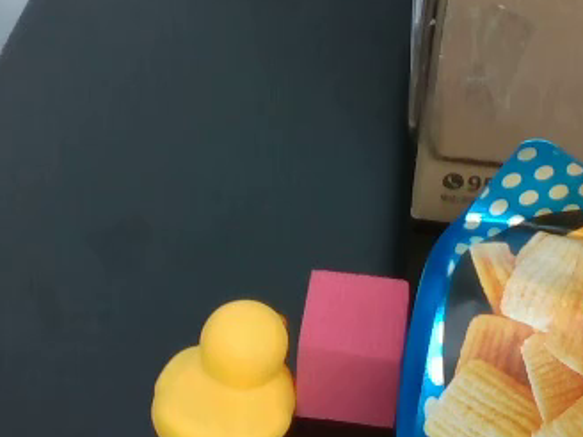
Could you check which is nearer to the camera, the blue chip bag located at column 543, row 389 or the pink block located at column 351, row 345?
Looking at the blue chip bag located at column 543, row 389 and the pink block located at column 351, row 345, what sits nearer the lens is the blue chip bag.
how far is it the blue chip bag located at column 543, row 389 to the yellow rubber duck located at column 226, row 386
A string stretched from the blue chip bag located at column 543, row 389 to the yellow rubber duck located at column 226, row 386 would measure 0.100 m.
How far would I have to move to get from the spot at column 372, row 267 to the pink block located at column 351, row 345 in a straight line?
The actual distance between the spot at column 372, row 267 and the pink block located at column 351, row 345 is close to 0.082 m.
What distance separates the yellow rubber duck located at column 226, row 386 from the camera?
Looking through the camera, the yellow rubber duck located at column 226, row 386 is about 0.330 m away.
